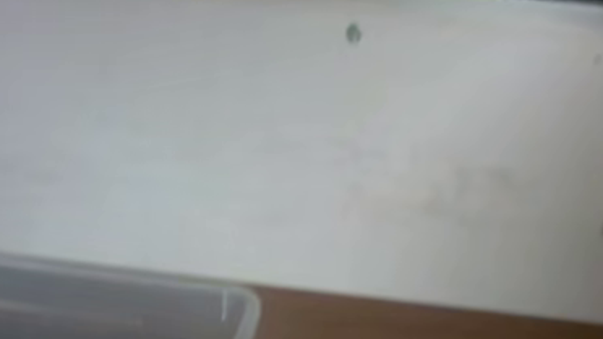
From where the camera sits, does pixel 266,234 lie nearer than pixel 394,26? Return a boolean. false
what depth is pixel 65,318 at 0.442m
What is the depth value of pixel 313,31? 0.601m
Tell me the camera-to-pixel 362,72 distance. 0.608m
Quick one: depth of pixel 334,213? 0.663m
